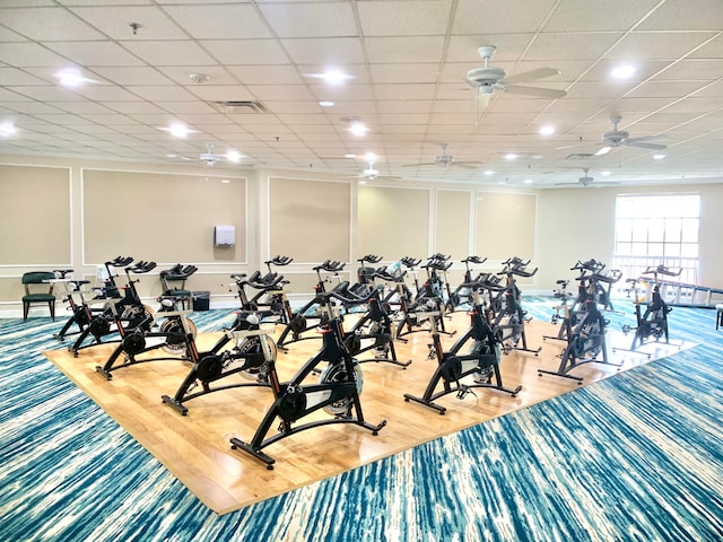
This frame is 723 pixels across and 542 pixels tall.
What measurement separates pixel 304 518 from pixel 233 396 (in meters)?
2.10

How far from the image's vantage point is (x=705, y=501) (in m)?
2.68

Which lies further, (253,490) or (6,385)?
(6,385)

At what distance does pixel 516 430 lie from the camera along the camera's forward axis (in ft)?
12.0

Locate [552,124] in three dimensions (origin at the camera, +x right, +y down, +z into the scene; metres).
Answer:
(2.48, -1.89, 5.86)

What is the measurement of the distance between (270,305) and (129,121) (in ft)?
10.0

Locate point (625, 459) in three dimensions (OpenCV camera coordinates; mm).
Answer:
(1860, 1326, 3195)

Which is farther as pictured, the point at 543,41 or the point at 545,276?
the point at 545,276

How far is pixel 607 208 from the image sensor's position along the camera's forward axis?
12508 millimetres

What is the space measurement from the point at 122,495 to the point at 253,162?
7.47 meters

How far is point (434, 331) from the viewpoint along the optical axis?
408cm

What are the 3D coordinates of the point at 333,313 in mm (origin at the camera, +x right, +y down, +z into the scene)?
(-225, 345, 3689)

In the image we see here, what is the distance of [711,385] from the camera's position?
4910 millimetres

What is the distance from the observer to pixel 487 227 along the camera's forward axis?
12930mm

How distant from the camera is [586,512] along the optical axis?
2543 millimetres

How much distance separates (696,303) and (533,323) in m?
5.62

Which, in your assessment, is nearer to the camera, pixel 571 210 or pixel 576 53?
pixel 576 53

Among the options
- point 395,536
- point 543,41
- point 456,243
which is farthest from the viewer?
point 456,243

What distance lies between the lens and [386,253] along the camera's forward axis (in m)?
11.9

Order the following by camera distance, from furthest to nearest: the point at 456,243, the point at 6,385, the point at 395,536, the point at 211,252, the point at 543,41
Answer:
the point at 456,243
the point at 211,252
the point at 6,385
the point at 543,41
the point at 395,536

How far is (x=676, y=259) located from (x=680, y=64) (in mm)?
9897

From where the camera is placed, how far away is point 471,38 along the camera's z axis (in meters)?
3.35

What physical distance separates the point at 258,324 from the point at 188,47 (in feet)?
7.45
